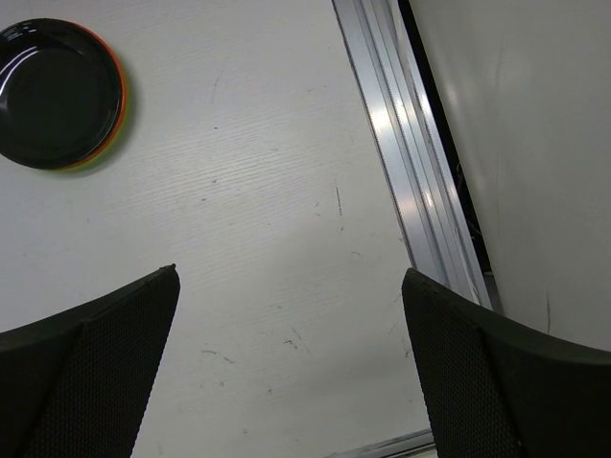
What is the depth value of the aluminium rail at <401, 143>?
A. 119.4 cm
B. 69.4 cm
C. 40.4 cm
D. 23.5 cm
C.
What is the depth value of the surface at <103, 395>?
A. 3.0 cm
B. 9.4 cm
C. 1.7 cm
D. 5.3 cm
B.
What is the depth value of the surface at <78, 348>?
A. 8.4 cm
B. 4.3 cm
A.
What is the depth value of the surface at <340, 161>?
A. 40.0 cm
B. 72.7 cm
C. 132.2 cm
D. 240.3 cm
A.
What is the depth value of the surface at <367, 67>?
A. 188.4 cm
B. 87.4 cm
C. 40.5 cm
C.
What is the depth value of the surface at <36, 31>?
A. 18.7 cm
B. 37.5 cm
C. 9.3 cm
B.
